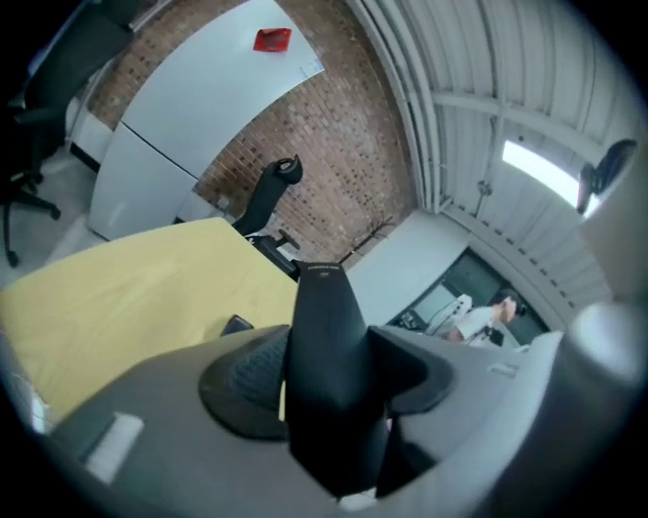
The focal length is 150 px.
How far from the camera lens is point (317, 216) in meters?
1.73

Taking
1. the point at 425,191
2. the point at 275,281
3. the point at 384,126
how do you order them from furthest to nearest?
the point at 425,191 > the point at 384,126 > the point at 275,281

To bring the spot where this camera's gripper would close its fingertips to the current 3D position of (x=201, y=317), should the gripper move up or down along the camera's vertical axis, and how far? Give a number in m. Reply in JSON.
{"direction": "down", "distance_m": 0.047}

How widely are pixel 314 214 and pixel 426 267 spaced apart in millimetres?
1896

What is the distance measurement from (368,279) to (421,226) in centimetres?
135.1

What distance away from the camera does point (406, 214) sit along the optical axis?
2571 mm

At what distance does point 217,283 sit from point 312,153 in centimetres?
136.4

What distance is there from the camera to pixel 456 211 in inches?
79.68

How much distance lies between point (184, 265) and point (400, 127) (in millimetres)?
2208

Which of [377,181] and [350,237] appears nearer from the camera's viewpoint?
[377,181]

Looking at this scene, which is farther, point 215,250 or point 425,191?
point 425,191

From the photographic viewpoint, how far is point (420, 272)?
217.3 centimetres

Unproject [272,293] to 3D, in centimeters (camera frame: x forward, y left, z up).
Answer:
(41.1, 15.0, -11.4)

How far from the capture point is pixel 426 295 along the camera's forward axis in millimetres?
2181

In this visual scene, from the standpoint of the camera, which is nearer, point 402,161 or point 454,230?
point 402,161

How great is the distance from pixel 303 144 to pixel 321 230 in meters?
1.01

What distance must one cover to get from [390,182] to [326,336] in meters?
2.24

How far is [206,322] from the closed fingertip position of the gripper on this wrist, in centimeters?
22.0

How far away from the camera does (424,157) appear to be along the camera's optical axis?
1489 mm

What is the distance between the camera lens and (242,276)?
35.6cm

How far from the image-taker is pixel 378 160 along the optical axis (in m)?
1.57

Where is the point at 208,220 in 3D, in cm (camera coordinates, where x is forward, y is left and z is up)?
(38.9, 35.6, 10.2)

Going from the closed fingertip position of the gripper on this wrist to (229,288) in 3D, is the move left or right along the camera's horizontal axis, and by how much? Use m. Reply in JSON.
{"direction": "left", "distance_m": 0.214}

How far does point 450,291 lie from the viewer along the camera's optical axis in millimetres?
2015

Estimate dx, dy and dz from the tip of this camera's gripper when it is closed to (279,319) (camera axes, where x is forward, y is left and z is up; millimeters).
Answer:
(241, 121, -109)

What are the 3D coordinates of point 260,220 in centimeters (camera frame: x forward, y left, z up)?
(99.0, 44.7, 23.3)

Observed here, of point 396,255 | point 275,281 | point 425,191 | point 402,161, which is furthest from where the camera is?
point 396,255
